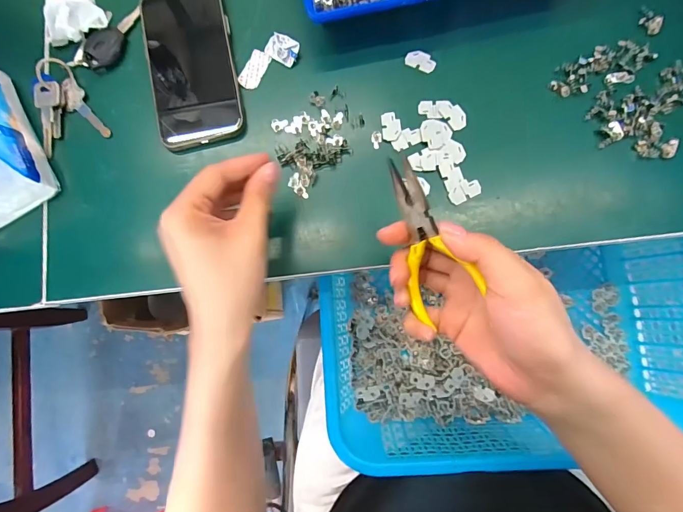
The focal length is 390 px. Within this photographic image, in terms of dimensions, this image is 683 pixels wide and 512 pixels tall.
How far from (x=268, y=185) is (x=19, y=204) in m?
0.239

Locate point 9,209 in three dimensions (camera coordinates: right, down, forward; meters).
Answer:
(-0.292, -0.041, 0.316)

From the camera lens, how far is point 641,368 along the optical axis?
43.3cm

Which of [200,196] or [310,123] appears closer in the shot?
[200,196]

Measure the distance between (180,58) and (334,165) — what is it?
0.182m

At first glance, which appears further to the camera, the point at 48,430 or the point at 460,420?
the point at 48,430

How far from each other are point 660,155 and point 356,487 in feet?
1.338

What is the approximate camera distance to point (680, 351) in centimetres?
39.7

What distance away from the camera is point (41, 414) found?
964 millimetres

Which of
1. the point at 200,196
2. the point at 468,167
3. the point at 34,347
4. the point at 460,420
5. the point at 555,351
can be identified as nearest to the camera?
the point at 555,351

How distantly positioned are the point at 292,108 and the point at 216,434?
27.4 cm

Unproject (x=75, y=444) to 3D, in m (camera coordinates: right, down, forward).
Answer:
(-0.748, 0.529, 1.024)

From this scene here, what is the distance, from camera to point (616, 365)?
44.5cm

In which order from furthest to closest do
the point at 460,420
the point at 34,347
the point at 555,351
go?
the point at 34,347, the point at 460,420, the point at 555,351

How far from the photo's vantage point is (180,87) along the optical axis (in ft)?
1.173

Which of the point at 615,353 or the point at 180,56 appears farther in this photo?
the point at 615,353

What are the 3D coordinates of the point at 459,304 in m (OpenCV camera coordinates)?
(0.080, 0.034, 0.275)

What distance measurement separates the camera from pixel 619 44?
1.114 feet

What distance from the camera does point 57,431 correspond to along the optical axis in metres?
0.989

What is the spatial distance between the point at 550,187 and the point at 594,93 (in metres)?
0.087

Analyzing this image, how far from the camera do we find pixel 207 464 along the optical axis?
266mm

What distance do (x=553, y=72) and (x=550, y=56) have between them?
0.050 feet

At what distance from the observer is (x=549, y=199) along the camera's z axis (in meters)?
0.326
